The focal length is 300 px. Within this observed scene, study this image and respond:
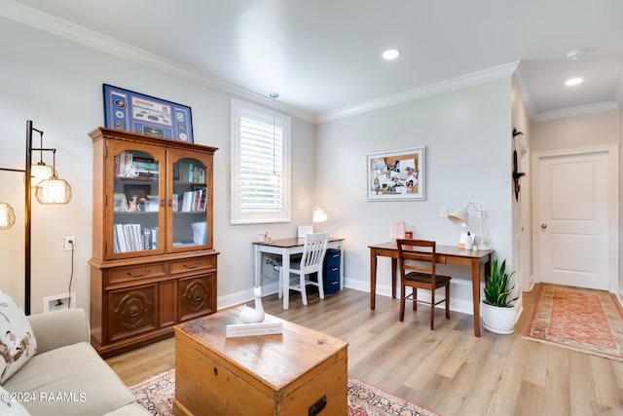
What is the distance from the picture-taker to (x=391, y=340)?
2721 millimetres

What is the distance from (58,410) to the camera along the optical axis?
3.76 feet

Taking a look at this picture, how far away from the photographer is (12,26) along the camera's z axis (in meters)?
2.27

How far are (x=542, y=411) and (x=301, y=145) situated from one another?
3.90 metres

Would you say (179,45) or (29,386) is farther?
(179,45)

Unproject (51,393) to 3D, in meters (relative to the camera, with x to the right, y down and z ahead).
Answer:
(-1.06, 0.76, 1.25)

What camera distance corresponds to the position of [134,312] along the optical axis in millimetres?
2527

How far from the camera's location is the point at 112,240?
8.12 ft

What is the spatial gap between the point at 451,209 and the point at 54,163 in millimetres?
3893

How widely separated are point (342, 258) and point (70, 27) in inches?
148

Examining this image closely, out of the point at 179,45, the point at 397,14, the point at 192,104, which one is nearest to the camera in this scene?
the point at 397,14

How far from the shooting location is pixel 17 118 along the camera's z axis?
228cm

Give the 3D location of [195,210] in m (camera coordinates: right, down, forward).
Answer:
(-1.17, 0.03, 3.06)

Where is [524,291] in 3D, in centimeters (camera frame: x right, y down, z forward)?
(295, 116, 423)

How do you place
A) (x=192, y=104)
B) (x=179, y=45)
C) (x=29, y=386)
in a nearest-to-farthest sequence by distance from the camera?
(x=29, y=386)
(x=179, y=45)
(x=192, y=104)

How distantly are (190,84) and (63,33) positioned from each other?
1094 millimetres

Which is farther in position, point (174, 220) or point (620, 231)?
point (620, 231)

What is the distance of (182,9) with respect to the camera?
2.27 metres

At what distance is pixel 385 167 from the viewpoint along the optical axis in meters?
4.11

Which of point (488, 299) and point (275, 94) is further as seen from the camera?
point (275, 94)

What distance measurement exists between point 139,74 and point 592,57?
4378 millimetres

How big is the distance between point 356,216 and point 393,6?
2719 mm

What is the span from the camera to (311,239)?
3.66 meters
